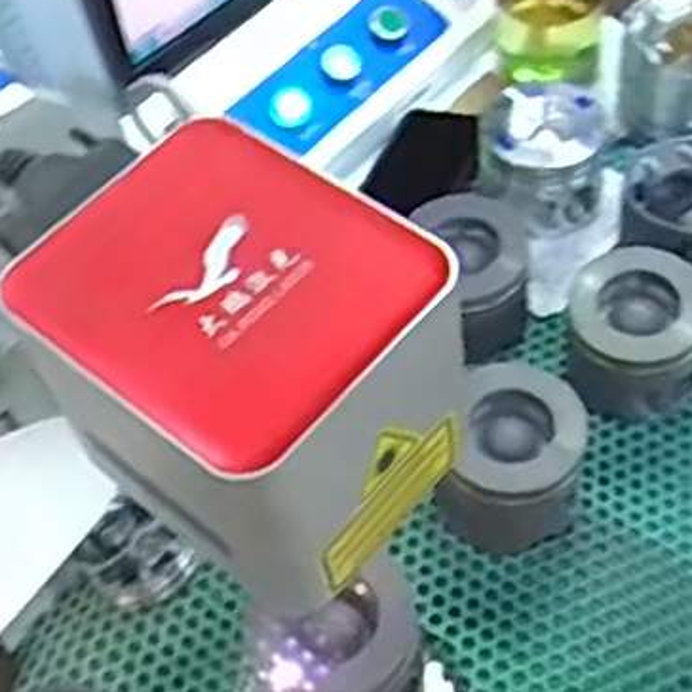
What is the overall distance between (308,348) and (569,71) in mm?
792

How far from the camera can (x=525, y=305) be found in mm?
856

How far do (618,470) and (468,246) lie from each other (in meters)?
0.182

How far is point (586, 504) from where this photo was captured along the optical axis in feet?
2.516

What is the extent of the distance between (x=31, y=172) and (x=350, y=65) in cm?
60.5

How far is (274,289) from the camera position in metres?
0.377

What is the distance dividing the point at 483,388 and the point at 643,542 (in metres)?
0.142

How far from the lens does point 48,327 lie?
372 millimetres

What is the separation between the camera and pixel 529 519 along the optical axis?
76.2 cm

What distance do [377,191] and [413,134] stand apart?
0.183ft

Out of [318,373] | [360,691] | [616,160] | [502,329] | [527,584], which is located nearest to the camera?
[318,373]

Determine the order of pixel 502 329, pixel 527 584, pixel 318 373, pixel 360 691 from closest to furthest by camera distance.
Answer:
pixel 318 373
pixel 360 691
pixel 527 584
pixel 502 329

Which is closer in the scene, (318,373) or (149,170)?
(318,373)

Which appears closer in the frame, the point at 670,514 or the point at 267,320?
the point at 267,320

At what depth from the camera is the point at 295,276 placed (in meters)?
0.380

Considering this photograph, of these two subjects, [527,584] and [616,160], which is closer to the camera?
[527,584]

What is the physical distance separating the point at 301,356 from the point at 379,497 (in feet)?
0.206

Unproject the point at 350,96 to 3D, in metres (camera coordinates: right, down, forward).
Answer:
(0.004, -0.206, 1.000)

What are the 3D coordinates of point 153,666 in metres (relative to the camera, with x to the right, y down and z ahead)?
(-0.114, 0.189, 0.736)

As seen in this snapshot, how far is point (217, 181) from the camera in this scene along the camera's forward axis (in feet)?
1.313

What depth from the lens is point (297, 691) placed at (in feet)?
2.005

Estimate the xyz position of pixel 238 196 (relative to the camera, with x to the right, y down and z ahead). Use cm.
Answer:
(-3.5, -4.8, 39.5)

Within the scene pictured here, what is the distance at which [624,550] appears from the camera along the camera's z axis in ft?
2.460
